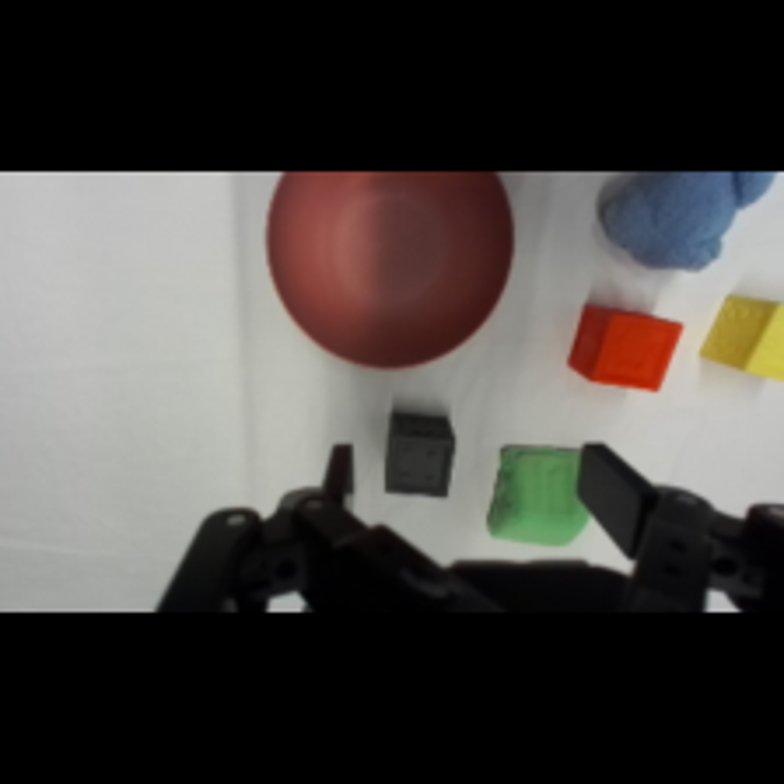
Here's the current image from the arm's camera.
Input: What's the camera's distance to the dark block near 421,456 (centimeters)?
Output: Looks like 36.9 cm.
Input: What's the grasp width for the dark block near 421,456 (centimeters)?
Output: My estimate is 5.5 cm.
